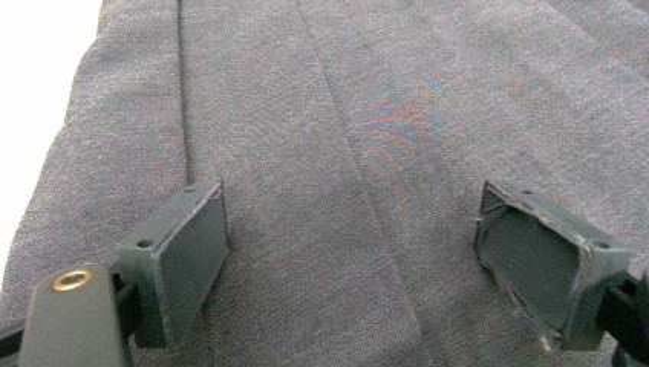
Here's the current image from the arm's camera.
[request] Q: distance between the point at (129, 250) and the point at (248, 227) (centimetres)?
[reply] 5.0 centimeters
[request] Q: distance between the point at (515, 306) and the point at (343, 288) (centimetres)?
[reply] 4.6 centimeters
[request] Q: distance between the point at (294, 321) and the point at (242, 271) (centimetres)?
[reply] 2.1 centimeters
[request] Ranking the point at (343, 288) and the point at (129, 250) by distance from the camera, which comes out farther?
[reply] the point at (343, 288)
